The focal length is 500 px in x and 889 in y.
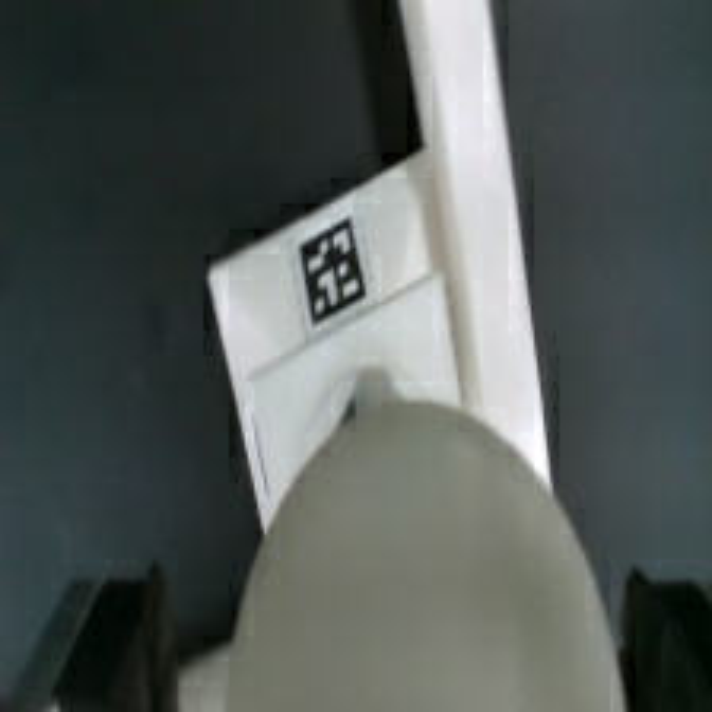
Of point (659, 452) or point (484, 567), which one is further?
point (659, 452)

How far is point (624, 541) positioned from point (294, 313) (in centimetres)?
15.8

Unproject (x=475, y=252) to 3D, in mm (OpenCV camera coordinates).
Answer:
(38, -18, 168)

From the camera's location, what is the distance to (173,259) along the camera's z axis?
0.188 m

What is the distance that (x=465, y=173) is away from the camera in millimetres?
164

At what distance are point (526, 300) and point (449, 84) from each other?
49mm

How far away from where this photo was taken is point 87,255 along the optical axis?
18.5 cm

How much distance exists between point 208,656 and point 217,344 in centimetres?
7.2

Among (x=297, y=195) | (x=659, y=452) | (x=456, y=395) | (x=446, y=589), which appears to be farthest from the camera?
(x=659, y=452)

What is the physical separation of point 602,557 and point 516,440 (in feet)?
0.245

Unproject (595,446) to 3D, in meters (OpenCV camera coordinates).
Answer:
(0.101, 0.023, 0.216)

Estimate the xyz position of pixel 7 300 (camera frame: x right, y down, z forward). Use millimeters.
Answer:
(-129, -10, 184)

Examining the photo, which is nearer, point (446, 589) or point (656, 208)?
point (446, 589)

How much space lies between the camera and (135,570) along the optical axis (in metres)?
0.201

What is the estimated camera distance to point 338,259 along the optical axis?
177mm

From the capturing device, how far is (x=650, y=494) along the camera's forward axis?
22.2cm

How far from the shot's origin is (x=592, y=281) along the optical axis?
0.207 m

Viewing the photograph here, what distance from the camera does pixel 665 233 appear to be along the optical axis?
0.682 ft

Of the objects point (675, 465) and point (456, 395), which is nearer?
point (456, 395)

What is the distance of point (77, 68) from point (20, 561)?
109 millimetres

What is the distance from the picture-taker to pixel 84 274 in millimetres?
185

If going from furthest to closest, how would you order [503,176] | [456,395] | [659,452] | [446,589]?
1. [659,452]
2. [503,176]
3. [456,395]
4. [446,589]
